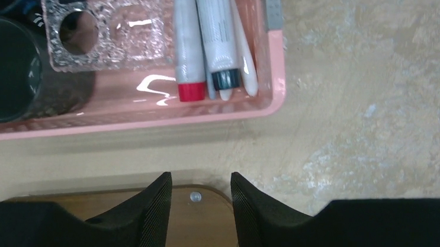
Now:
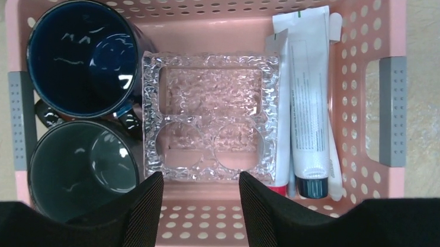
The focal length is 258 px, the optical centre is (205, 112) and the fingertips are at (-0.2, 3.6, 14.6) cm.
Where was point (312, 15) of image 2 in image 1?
out of view
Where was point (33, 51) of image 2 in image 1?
out of view
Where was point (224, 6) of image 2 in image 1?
out of view
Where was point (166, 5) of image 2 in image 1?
out of view
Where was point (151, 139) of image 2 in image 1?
[53, 29]
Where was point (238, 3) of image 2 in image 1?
out of view
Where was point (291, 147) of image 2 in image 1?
[203, 45]
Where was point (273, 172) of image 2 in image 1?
[182, 64]
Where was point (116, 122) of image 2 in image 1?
[25, 21]
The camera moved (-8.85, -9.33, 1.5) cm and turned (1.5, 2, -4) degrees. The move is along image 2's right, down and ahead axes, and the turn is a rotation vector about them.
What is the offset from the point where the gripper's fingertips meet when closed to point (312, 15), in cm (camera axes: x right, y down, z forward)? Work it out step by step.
Same point in image 1: out of view, so can't triangulate
Depth: about 23.1 cm
Right of the camera: about 9.7 cm
Down from the camera: about -8.8 cm
From the fingertips = (right, down, depth) - fingertips = (9.7, -8.8, 23.1) - (-0.2, 3.6, 14.6) = (9.9, -12.4, 8.5) cm
Between the fingers? no
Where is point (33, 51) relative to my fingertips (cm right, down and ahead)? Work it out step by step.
Same point in image 1: out of view, so can't triangulate
Depth: about 19.5 cm
Right of the camera: about -13.2 cm
Down from the camera: about -4.6 cm
From the fingertips = (right, down, depth) - fingertips = (-13.2, -4.6, 19.5) - (-0.2, 3.6, 14.6) = (-13.0, -8.2, 4.9) cm
Between the fingers? no
